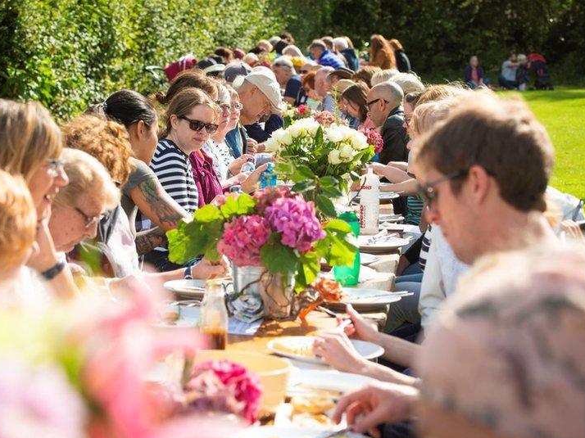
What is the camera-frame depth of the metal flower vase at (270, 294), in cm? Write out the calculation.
Opposite edges: (233, 288), (293, 288)
Actual size across the line of sight ~ 21.9 cm
Apparent size = 293 - 233 = 60 px
Focal length ~ 950 px
Depth = focal length * actual size / apparent size = 950 * 21.9 / 60 = 346.8 cm
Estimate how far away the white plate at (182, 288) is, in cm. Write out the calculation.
Opposite edges: (164, 287), (205, 287)
Actual size across the line of sight ~ 16.5 cm
Apparent size = 205 - 164 = 41 px
Depth = focal length * actual size / apparent size = 950 * 16.5 / 41 = 382.3 cm
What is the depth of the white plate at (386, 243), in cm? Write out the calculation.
Opposite edges: (357, 244), (408, 244)
Actual size across the line of sight ~ 27.7 cm
Apparent size = 408 - 357 = 51 px
Depth = focal length * actual size / apparent size = 950 * 27.7 / 51 = 516.0 cm
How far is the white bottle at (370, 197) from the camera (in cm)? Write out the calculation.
Opposite edges: (370, 168), (368, 234)
Actual size across the line of sight ~ 39.0 cm
Apparent size = sqrt((370 - 368)**2 + (234 - 168)**2) = 66 px
Depth = focal length * actual size / apparent size = 950 * 39.0 / 66 = 561.4 cm
